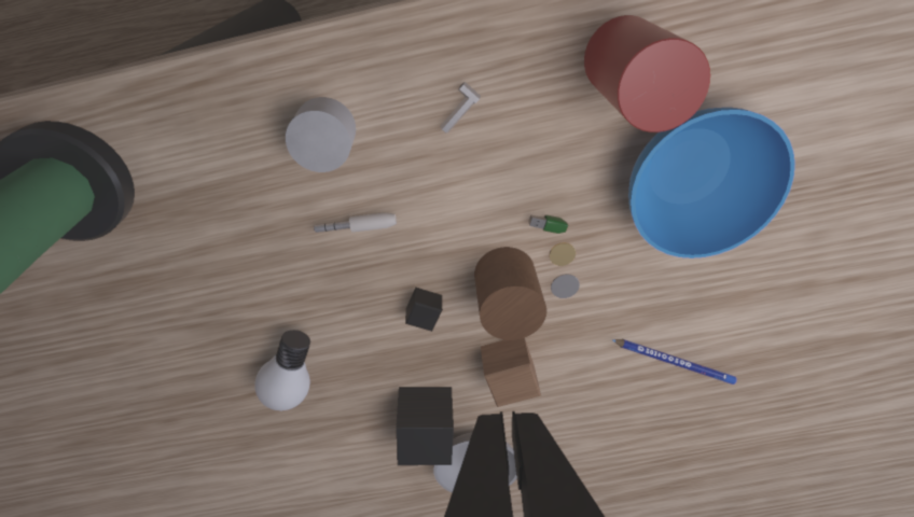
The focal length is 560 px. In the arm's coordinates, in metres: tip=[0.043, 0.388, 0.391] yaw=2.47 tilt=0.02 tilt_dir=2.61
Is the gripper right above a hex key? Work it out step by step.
Hex key: at (461, 108)
Spot straight below the gripper: (456, 96)
Offset right in the picture ≈ 0.004 m
Offset up in the picture ≈ -0.006 m
Picture right, in the arm's axes = (cos(yaw), sin(yaw)) = (cos(2.47), sin(2.47)) = (-0.783, 0.622)
Picture up, in the arm's axes = (-sin(yaw), cos(yaw)) = (-0.622, -0.783)
Move = offset right · picture right + offset up · picture up = 0.004 · (-0.783, 0.622) + (-0.006) · (-0.622, -0.783) = (0.001, 0.007) m
New position = tip + move = (0.043, 0.388) + (0.001, 0.007) = (0.044, 0.395) m
Length of the move = √(0.001² + 0.007²) = 0.007 m
Lined up (within 0.02 m)? 0.007 < 0.02, so yes
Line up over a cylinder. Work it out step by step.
Cylinder: at (321, 135)
Spot straight below the gripper: (456, 96)
Offset right in the picture ≈ -0.094 m
Offset up in the picture ≈ -0.012 m
Picture right, in the arm's axes = (cos(yaw), sin(yaw)) = (cos(2.47), sin(2.47)) = (-0.783, 0.622)
Picture up, in the arm's axes = (-sin(yaw), cos(yaw)) = (-0.622, -0.783)
Move = offset right · picture right + offset up · picture up = -0.094 · (-0.783, 0.622) + (-0.012) · (-0.622, -0.783) = (0.081, -0.049) m
New position = tip + move = (0.043, 0.388) + (0.081, -0.049) = (0.124, 0.339) m
Length of the move = √(0.081² + (-0.049)²) = 0.095 m
Lined up to begin with (within 0.02 m)? 0.095 ≥ 0.02, so no
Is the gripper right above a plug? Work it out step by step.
Plug: at (360, 223)
Spot straight below the gripper: (456, 96)
Offset right in the picture ≈ -0.080 m
Offset up in the picture ≈ -0.093 m
Picture right, in the arm's axes = (cos(yaw), sin(yaw)) = (cos(2.47), sin(2.47)) = (-0.783, 0.622)
Picture up, in the arm's axes = (-sin(yaw), cos(yaw)) = (-0.622, -0.783)
Move = offset right · picture right + offset up · picture up = -0.080 · (-0.783, 0.622) + (-0.093) · (-0.622, -0.783) = (0.120, 0.023) m
New position = tip + move = (0.043, 0.388) + (0.120, 0.023) = (0.163, 0.411) m
Length of the move = √(0.120² + 0.023²) = 0.122 m
Lined up (within 0.02 m)? 0.122 ≥ 0.02, so no
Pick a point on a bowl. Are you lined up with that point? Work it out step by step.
Bowl: at (710, 182)
Spot straight below the gripper: (456, 96)
Offset right in the picture ≈ 0.200 m
Offset up in the picture ≈ -0.076 m
Picture right, in the arm's axes = (cos(yaw), sin(yaw)) = (cos(2.47), sin(2.47)) = (-0.783, 0.622)
Picture up, in the arm's axes = (-sin(yaw), cos(yaw)) = (-0.622, -0.783)
Move = offset right · picture right + offset up · picture up = 0.200 · (-0.783, 0.622) + (-0.076) · (-0.622, -0.783) = (-0.109, 0.184) m
New position = tip + move = (0.043, 0.388) + (-0.109, 0.184) = (-0.066, 0.572) m
Length of the move = √((-0.109)² + 0.184²) = 0.214 m
Lined up (within 0.02 m)? 0.214 ≥ 0.02, so no
